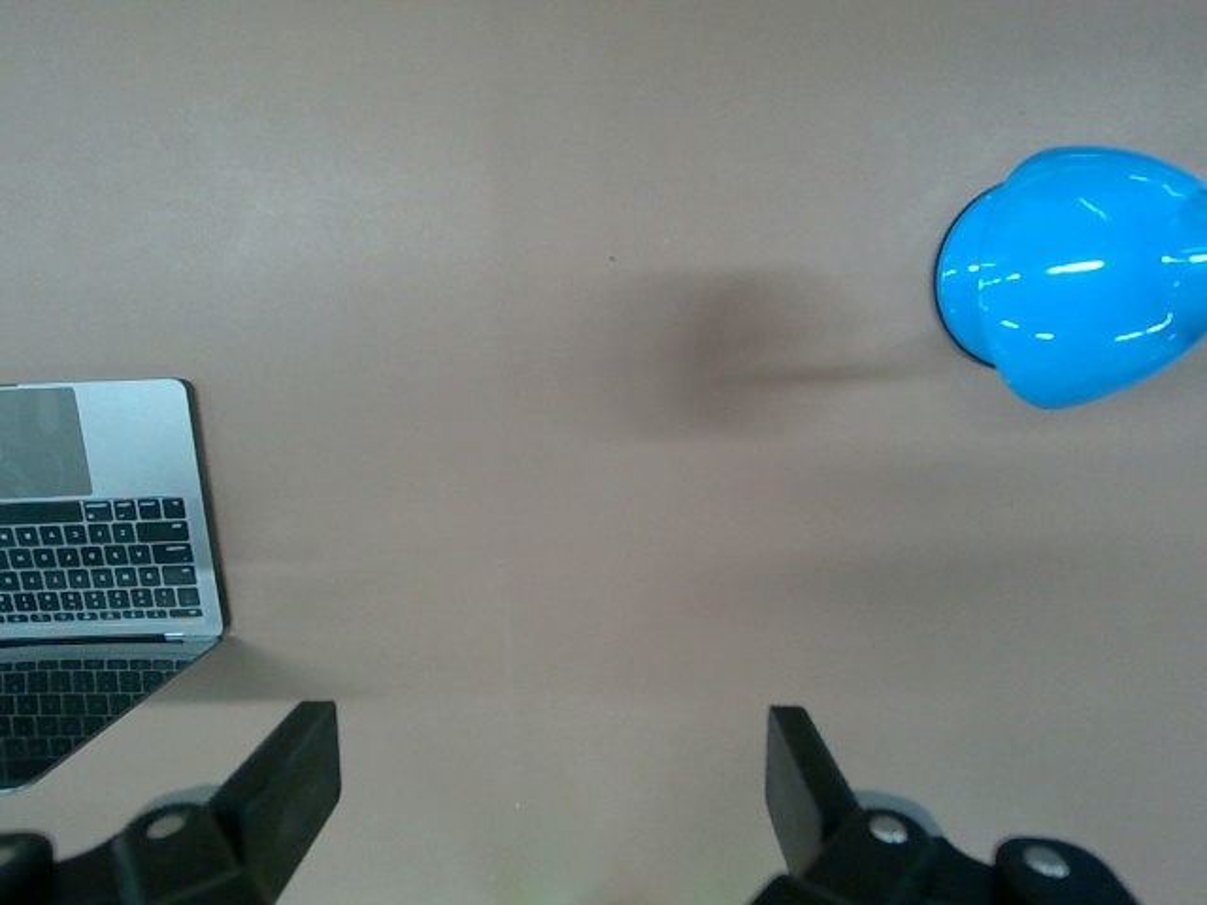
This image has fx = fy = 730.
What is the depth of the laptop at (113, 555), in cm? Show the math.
Real span: about 24.9 cm
Edges: (113, 381), (113, 723)
Span in the image = 723 - 381 = 342 px
Distance from the camera = focal length * real span / span in the image = 730 * 24.9 / 342 = 53.1 cm
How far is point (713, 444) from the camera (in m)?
0.564
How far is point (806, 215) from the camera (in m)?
0.530
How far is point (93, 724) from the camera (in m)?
0.456
